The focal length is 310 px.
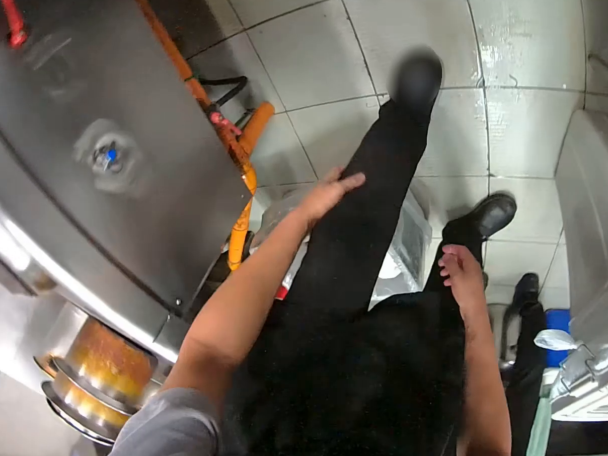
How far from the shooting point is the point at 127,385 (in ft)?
1.963

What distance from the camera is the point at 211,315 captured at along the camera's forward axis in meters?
0.361

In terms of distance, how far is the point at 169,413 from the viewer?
0.216m

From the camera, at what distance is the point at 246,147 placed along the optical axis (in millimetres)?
837

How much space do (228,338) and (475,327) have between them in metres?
0.387

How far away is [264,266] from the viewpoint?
41.5cm

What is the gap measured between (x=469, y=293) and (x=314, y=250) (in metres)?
0.279

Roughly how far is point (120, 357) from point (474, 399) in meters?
0.733

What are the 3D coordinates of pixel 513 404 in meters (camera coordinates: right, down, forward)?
(0.833, 0.680, 0.862)

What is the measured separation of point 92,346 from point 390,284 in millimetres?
879

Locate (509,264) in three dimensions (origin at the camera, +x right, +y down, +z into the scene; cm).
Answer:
(84.8, 13.7, 106.7)

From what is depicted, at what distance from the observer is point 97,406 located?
0.522 m

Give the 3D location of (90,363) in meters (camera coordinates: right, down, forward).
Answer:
(-0.511, 0.314, 0.555)

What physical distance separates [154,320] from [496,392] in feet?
1.917

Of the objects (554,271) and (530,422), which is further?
(554,271)

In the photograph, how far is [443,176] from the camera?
92.6cm

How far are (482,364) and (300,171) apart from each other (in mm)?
913

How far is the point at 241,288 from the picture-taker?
1.284ft

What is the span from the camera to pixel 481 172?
0.860 meters
